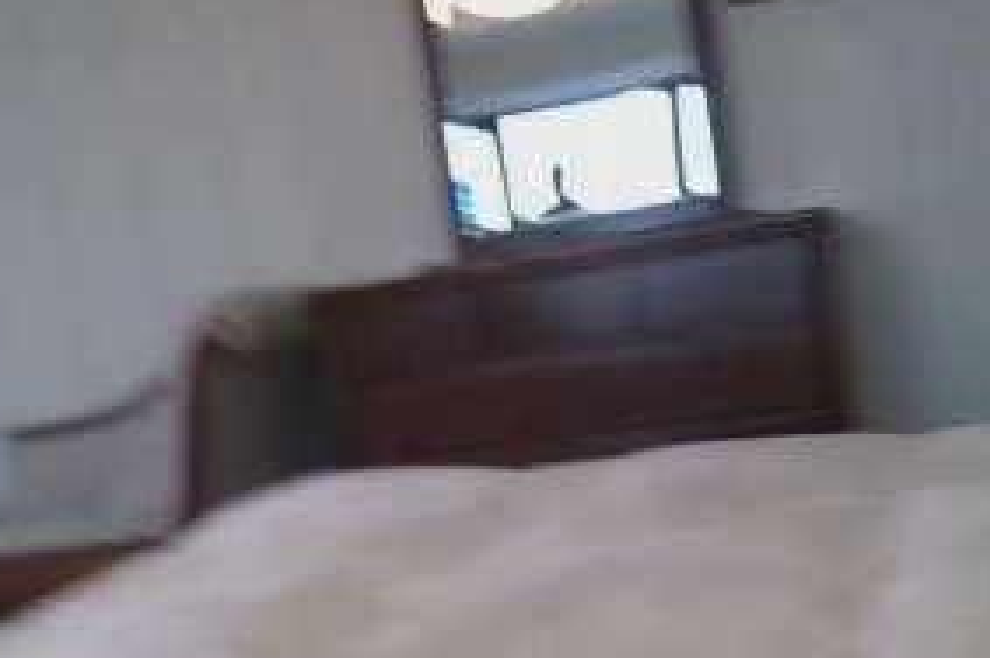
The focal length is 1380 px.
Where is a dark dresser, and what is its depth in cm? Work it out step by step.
Location: (592, 348)
Edges: (332, 371), (833, 316)
Size in pixels = sqrt((833 - 332)**2 + (371 - 316)**2) = 504 px
True size ~ 109.1 cm
Depth = focal length * true size / size in pixels = 1380 * 109.1 / 504 = 298.7 cm
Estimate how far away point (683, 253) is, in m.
2.80
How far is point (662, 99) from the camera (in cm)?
318.8
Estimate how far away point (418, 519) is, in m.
1.13
